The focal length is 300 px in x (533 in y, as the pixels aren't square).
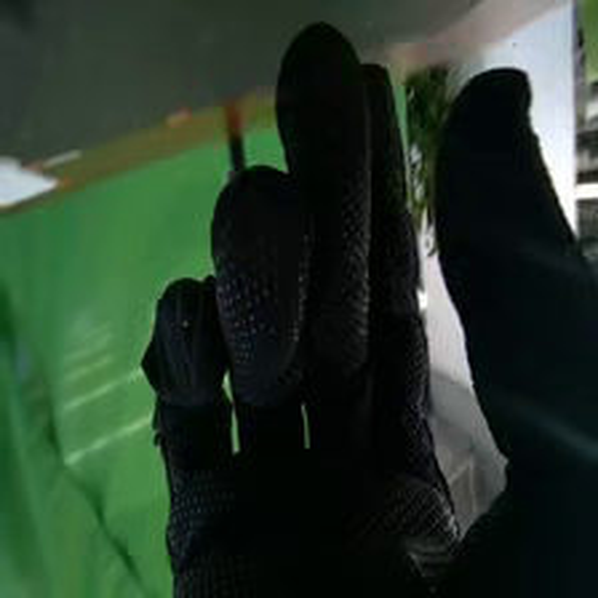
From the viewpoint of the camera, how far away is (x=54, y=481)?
111.8 centimetres

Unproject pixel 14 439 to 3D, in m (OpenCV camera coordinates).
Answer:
(-1.022, 0.285, 1.066)

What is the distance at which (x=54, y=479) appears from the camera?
1.118 metres

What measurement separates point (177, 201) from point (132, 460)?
2.031 feet

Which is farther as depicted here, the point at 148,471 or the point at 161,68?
the point at 148,471

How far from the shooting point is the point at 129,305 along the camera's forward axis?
3.850 feet

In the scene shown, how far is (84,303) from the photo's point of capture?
1.123 meters

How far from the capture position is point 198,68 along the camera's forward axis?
20.0 centimetres

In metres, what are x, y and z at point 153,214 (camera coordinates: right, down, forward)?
(-0.580, -0.180, 1.174)

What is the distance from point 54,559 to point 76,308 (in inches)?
21.32

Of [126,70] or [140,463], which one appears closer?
[126,70]

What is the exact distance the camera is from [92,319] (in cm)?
113.6

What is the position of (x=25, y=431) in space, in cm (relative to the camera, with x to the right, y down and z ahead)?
(-99.5, 27.2, 107.6)

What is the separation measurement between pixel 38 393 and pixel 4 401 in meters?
0.093

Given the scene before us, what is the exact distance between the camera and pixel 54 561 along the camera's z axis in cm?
113.1

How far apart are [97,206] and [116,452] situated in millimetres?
544

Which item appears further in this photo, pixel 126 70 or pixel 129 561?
pixel 129 561

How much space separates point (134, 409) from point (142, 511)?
24.7 centimetres

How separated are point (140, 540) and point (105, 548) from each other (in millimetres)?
123

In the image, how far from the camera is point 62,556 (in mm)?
1139

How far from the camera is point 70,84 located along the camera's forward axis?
0.167 metres
